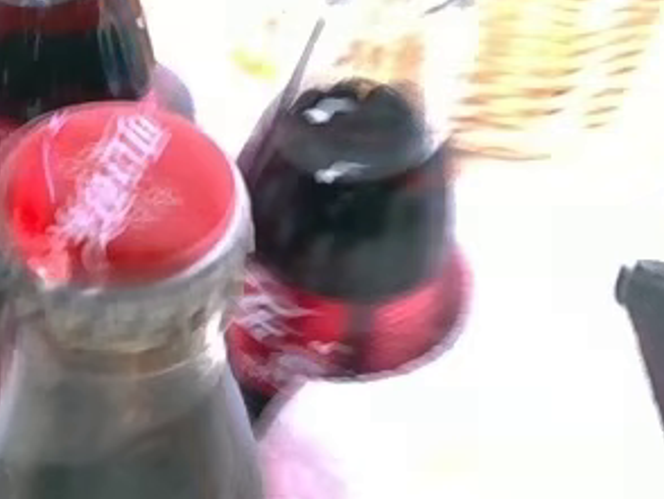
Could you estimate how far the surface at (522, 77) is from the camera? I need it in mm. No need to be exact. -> 363 mm
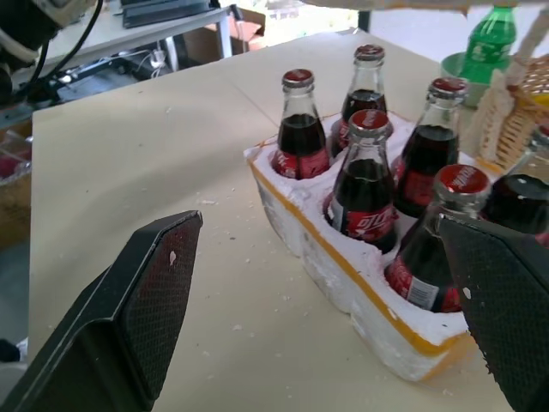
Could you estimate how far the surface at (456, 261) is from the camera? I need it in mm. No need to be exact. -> 91 mm
